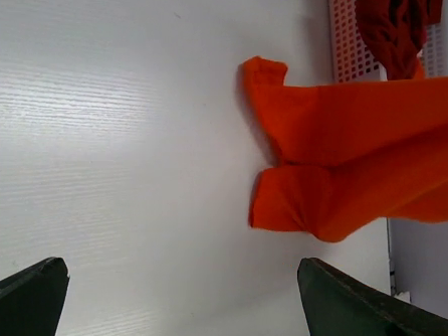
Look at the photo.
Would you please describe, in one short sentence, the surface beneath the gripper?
It is a smooth, pale white or light grey surface with a slight sheen.
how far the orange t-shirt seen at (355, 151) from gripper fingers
0.407 m
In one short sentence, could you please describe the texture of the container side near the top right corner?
It is perforated with rows of small holes.
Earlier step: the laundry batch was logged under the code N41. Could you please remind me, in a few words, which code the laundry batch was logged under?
Code N41
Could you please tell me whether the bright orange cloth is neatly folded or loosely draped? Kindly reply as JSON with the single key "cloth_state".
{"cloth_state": "loosely draped"}
